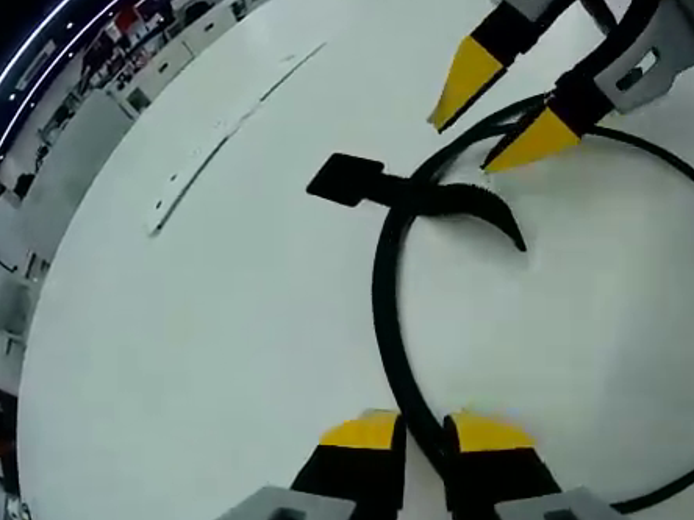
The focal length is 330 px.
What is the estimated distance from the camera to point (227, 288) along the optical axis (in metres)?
0.215

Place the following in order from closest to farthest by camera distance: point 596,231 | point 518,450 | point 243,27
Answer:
1. point 518,450
2. point 596,231
3. point 243,27

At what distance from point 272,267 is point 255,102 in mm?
234

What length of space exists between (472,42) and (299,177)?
15.3cm

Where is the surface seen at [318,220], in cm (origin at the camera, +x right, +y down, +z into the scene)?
(-1.8, -2.4, 20.4)

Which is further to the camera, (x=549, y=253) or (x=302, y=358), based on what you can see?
(x=302, y=358)

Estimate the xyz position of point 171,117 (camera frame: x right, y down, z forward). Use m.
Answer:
(-0.332, -0.246, 0.497)

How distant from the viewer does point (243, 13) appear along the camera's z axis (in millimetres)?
1776

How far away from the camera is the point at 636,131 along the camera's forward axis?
13.3cm

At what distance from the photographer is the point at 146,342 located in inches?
9.33

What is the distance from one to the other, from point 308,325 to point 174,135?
0.420 m

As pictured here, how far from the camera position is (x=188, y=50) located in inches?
65.13

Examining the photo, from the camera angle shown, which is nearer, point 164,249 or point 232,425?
point 232,425

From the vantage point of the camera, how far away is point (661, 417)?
0.255 ft

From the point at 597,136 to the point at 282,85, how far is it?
31.9 centimetres

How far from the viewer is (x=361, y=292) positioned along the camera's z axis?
0.551ft

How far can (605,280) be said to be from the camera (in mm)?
115

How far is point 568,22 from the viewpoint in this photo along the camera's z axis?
0.204 m

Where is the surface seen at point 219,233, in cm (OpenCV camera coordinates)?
(-10.2, -2.0, 24.7)

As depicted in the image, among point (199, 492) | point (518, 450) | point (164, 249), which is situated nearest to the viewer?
point (518, 450)

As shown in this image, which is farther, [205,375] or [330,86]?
[330,86]

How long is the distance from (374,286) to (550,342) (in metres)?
0.087

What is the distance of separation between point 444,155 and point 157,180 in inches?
14.46
